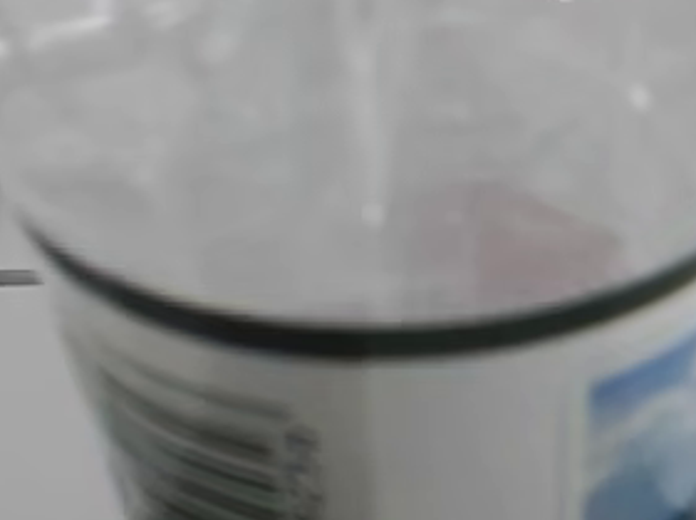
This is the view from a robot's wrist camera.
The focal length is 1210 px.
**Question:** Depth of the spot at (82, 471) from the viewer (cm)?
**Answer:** around 41.6 cm

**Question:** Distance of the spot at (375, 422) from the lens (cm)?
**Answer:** around 6.8 cm

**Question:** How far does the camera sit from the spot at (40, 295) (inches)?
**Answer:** around 18.2 in

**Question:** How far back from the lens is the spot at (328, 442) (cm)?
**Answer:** around 6.9 cm

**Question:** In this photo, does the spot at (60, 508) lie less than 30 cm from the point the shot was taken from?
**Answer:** no

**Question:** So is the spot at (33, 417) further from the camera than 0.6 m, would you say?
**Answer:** no

